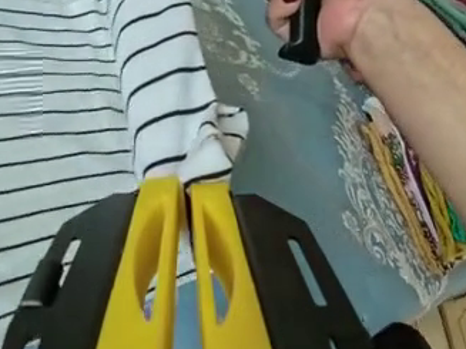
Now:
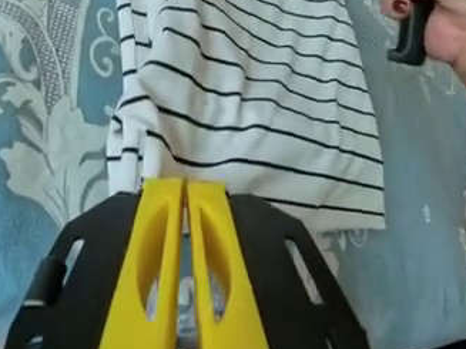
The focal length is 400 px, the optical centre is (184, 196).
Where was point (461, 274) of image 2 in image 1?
[353, 263]
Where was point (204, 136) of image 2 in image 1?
out of view
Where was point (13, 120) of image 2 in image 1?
out of view
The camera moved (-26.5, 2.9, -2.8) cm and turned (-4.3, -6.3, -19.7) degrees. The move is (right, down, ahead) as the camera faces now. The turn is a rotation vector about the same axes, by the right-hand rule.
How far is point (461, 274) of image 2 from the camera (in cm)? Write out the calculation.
Same point in image 1: (353, 263)
Lens distortion: too large to triangulate
Estimated depth ≈ 80.2 cm
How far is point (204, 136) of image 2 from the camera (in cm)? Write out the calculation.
Same point in image 1: out of view, so can't triangulate
Estimated depth ≈ 34.2 cm
